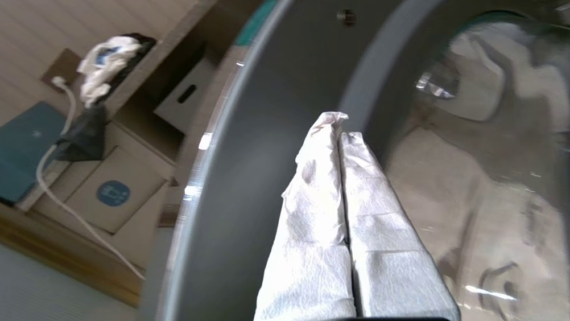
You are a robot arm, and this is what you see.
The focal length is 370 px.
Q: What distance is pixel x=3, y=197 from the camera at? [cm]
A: Approximately 121.6 centimeters.
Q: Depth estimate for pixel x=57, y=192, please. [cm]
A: The camera is 119.0 centimeters from pixel x=57, y=192.
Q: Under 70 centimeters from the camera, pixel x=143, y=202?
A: Nope.
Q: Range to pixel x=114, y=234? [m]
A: I'd estimate 1.273 meters.
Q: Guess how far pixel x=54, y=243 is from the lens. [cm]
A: 123.4 centimeters or so.
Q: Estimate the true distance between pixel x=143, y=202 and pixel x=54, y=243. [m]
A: I get 0.308 meters.
